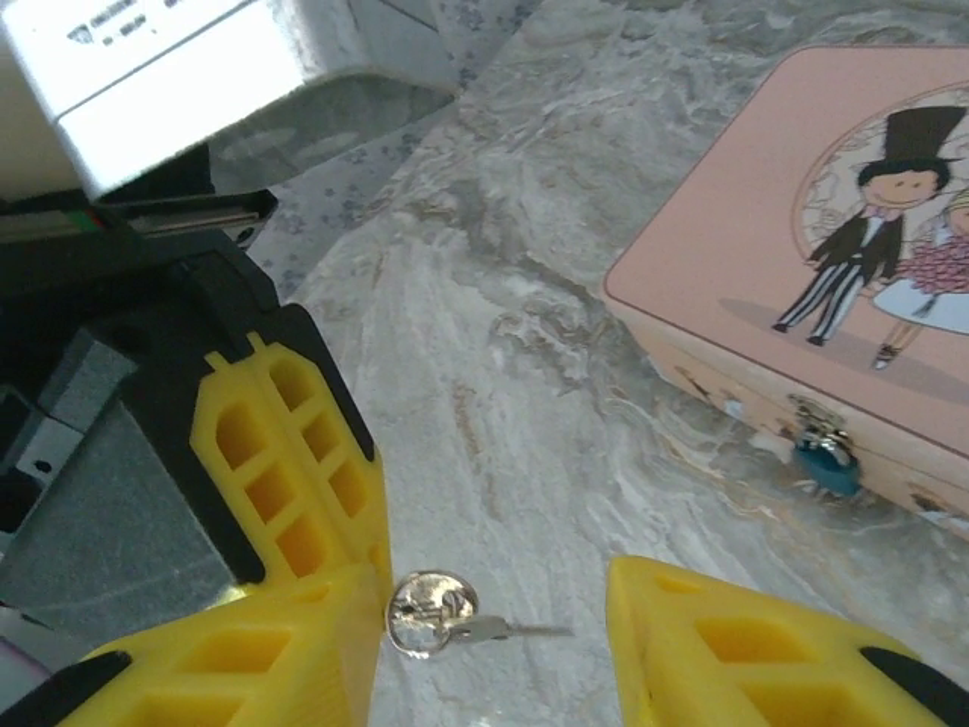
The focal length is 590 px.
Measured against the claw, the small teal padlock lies right.
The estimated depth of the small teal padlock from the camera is 23.6 cm.
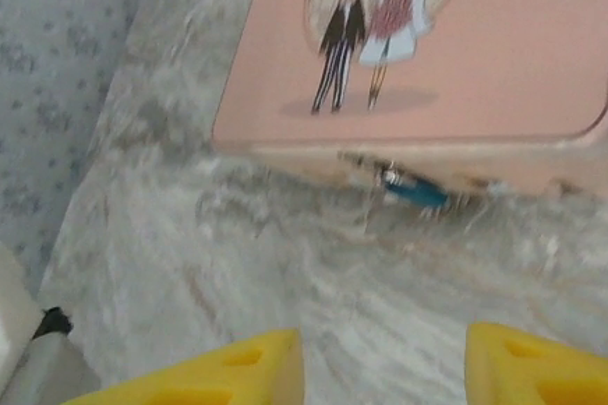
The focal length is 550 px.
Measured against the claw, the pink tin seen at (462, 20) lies right.
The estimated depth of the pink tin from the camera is 23.2 cm.
